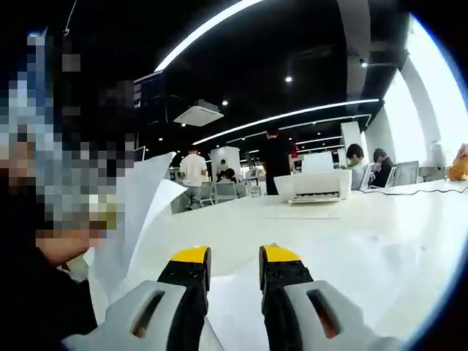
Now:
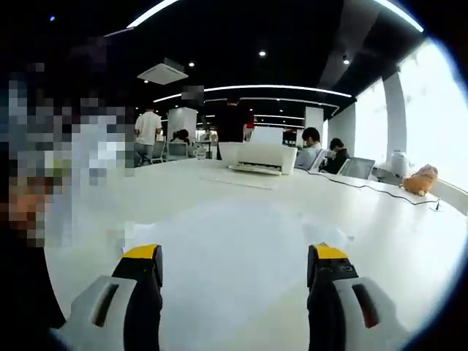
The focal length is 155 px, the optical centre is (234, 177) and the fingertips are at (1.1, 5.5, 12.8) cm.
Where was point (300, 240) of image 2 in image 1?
[382, 267]
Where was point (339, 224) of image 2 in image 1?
[410, 237]
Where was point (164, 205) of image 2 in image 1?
[235, 251]
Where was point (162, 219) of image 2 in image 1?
[239, 268]
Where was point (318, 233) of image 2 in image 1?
[396, 254]
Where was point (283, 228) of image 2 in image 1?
[363, 256]
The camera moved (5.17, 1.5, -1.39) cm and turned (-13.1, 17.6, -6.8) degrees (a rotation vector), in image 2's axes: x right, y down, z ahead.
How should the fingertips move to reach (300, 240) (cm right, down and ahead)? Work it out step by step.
In image 1: (382, 267)
Lens distortion: too large to triangulate
Depth ≈ 21.8 cm
Right of the camera ≈ 10.7 cm
Down from the camera ≈ 10.1 cm
From the fingertips = (right, down, depth) − fingertips = (10.7, 10.1, 21.8) − (1.1, 5.5, 12.8) = (9.6, 4.6, 9.0) cm
Is that point where the fingertips would close? no
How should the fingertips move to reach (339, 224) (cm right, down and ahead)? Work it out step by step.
In image 1: (410, 237)
Lens distortion: too large to triangulate
Depth ≈ 26.1 cm
Right of the camera ≈ 22.3 cm
Down from the camera ≈ 9.8 cm
From the fingertips = (right, down, depth) − fingertips = (22.3, 9.8, 26.1) − (1.1, 5.5, 12.8) = (21.2, 4.3, 13.3) cm
Is that point where the fingertips would close? no
